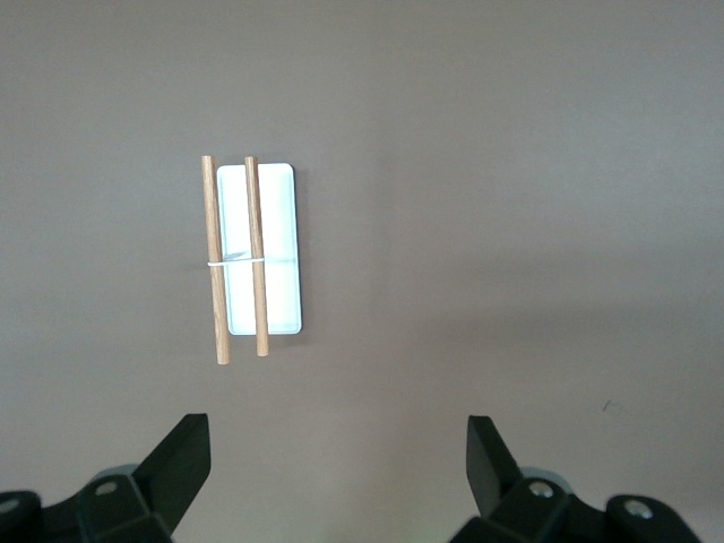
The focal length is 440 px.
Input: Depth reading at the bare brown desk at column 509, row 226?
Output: Estimated at 61.2 cm.
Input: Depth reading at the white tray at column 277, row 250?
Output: Estimated at 61.4 cm.
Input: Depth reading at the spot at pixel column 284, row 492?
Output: Estimated at 67.6 cm.
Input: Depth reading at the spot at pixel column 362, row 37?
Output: Estimated at 58.2 cm.
